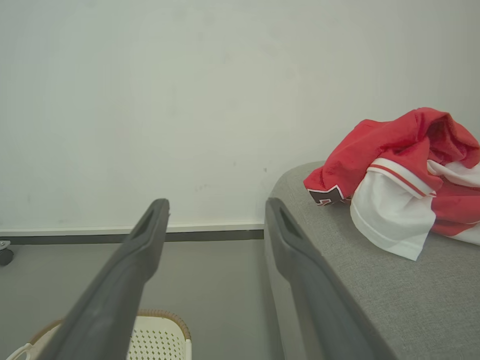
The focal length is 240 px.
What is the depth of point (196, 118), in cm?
62.7
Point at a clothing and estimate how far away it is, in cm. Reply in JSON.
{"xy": [408, 164], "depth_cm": 24.8}
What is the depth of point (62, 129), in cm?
65.3
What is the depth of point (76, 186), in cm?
73.8
